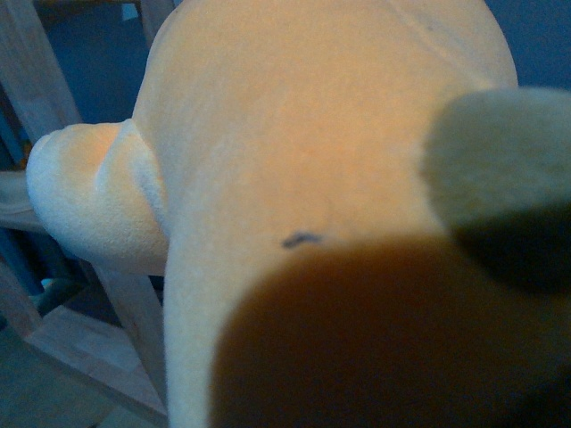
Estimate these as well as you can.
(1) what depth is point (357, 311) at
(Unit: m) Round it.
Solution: 0.07
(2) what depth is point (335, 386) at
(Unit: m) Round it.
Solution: 0.07
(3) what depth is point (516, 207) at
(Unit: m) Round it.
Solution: 0.06
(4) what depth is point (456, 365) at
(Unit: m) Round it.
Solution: 0.06
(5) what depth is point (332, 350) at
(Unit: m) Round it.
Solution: 0.07
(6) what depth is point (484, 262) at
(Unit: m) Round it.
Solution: 0.06
